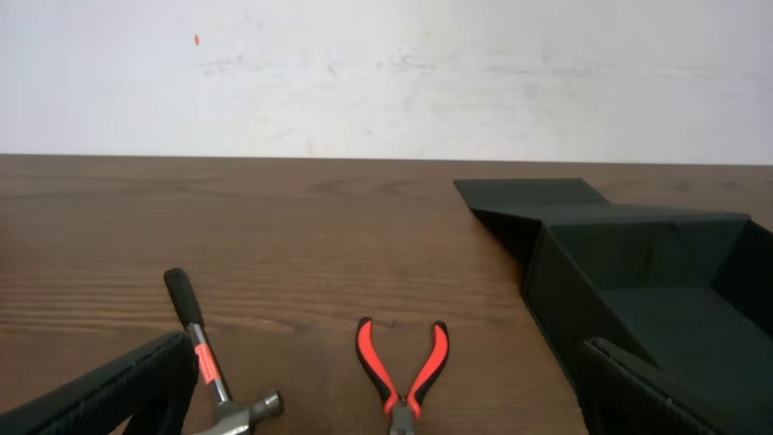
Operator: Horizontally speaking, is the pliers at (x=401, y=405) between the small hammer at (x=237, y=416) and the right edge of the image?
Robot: yes
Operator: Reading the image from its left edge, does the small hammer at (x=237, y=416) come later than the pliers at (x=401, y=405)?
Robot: no
